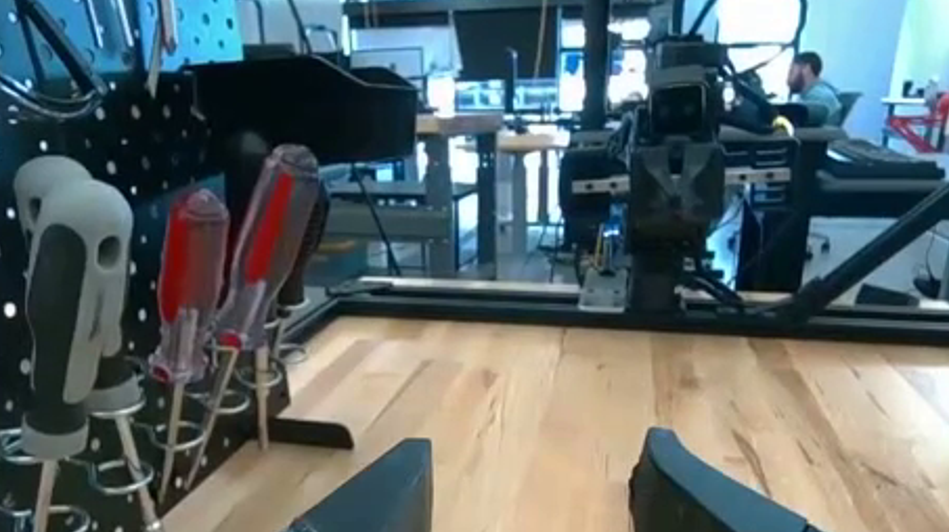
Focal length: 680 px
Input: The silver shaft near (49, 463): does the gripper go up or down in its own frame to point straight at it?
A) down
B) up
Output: A
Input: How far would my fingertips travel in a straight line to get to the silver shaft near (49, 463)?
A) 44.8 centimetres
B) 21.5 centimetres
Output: B
